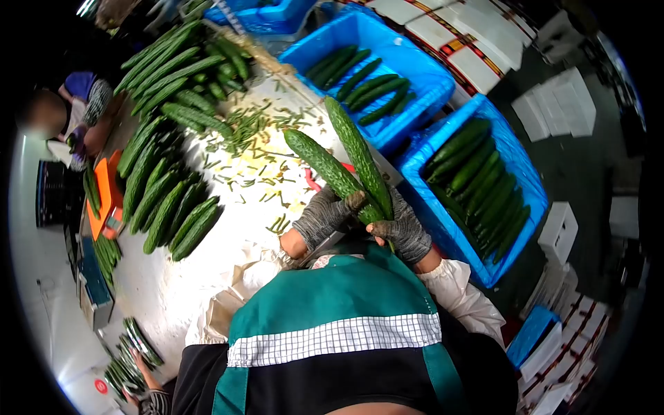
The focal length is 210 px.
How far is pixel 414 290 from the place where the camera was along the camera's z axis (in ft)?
0.73

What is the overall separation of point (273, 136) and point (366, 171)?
26.0 cm

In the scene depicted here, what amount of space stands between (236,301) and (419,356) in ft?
0.83

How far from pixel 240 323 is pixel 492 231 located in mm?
663

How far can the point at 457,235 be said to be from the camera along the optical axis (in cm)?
46.1

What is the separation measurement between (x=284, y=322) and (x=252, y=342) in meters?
0.04

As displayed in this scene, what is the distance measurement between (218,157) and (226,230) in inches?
7.54

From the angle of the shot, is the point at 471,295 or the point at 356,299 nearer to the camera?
the point at 356,299

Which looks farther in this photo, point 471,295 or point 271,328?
point 471,295

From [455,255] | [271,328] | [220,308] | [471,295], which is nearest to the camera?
[271,328]

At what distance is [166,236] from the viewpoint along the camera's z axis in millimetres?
447

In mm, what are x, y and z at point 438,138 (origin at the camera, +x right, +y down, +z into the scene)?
(265, -174, 460)

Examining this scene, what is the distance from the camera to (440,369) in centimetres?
13.8

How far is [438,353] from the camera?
0.15 metres

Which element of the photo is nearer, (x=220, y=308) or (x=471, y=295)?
(x=220, y=308)

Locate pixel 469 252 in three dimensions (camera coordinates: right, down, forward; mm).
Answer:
(356, 112, 458)

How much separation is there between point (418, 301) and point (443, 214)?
1.048ft

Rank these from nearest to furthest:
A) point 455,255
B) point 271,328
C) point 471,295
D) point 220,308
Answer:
point 271,328
point 220,308
point 471,295
point 455,255

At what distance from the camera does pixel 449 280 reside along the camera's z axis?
290 mm

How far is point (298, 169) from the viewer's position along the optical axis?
463 mm

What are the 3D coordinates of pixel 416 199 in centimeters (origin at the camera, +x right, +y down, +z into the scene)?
(21.0, -2.3, 50.0)

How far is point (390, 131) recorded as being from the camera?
509mm

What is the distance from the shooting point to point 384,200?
1.090ft
